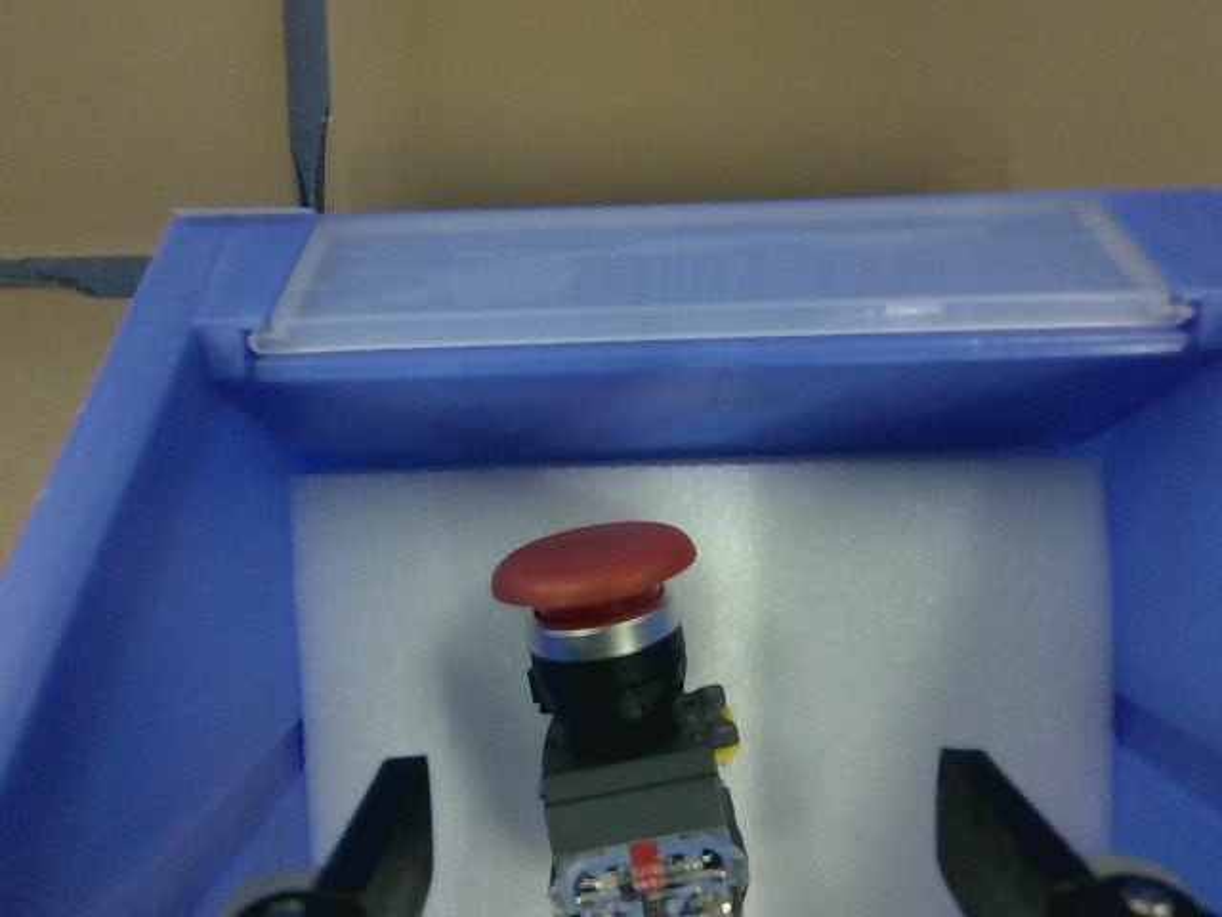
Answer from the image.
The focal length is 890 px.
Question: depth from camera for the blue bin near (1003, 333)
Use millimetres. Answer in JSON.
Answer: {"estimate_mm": 148}

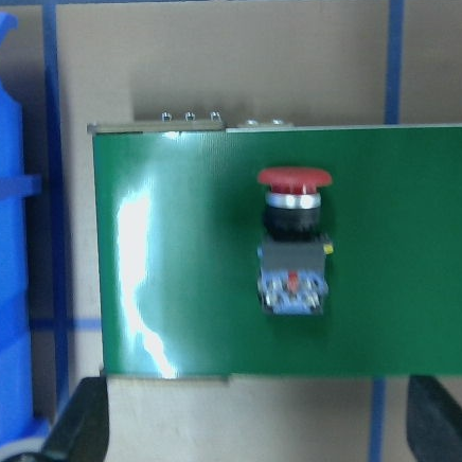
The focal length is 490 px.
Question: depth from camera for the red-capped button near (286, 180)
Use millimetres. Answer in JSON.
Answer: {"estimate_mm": 274}

